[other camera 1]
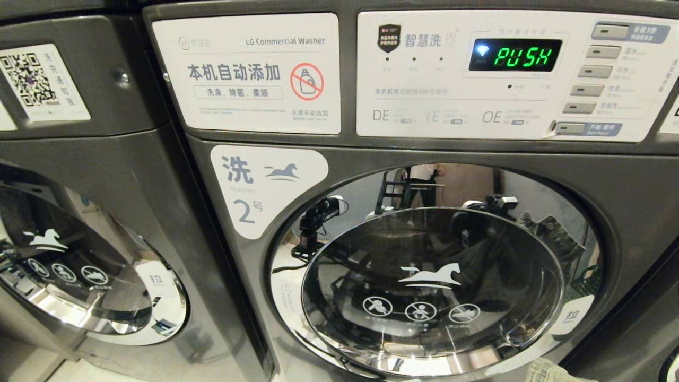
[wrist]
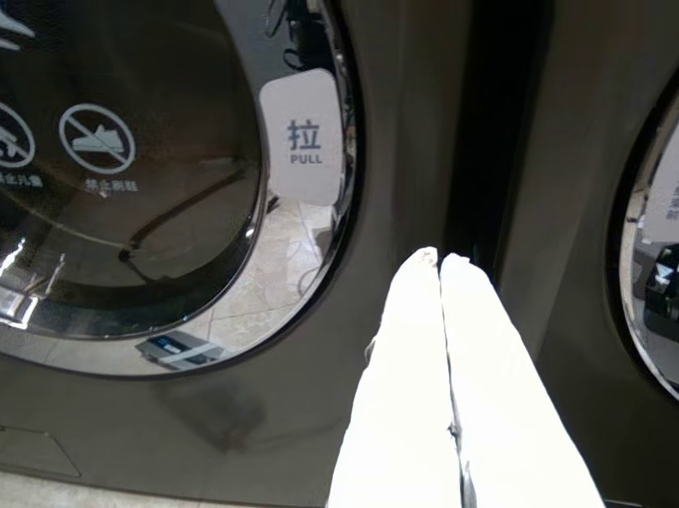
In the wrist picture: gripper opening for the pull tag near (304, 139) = 53 mm
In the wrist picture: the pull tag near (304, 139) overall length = 94 mm
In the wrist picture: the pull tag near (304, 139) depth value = 383 mm
